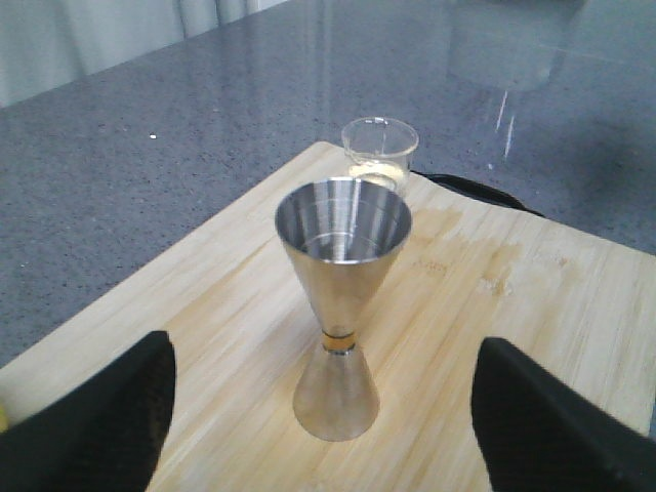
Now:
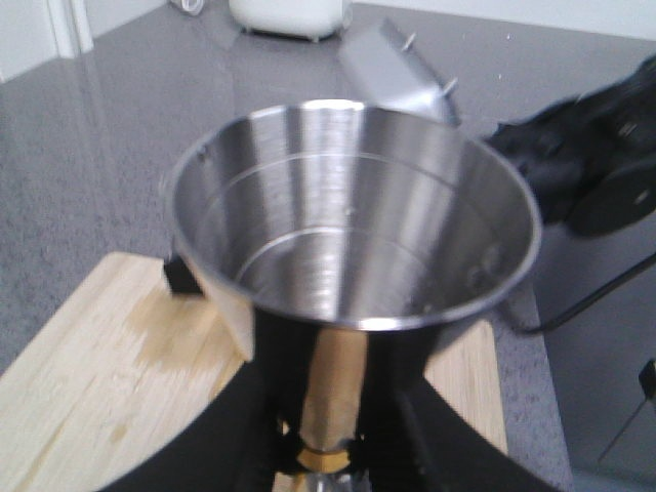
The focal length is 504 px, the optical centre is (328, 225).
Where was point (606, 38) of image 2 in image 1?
out of view
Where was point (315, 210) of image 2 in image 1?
moved
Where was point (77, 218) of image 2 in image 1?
[298, 116]
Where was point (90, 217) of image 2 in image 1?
[308, 117]
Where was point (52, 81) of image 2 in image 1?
[296, 13]
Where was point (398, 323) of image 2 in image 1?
moved
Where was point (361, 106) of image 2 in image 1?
moved
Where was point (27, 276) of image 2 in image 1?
[255, 149]
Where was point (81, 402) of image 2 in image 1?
hidden
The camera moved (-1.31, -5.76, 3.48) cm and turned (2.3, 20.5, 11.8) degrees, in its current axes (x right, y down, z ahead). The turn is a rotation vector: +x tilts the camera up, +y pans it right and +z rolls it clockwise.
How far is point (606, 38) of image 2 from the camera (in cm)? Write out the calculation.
In image 1: out of view, so can't triangulate
Depth ~ 107.7 cm
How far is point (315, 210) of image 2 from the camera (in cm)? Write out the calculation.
In image 1: it moved, so can't triangulate
Depth ~ 10.1 cm
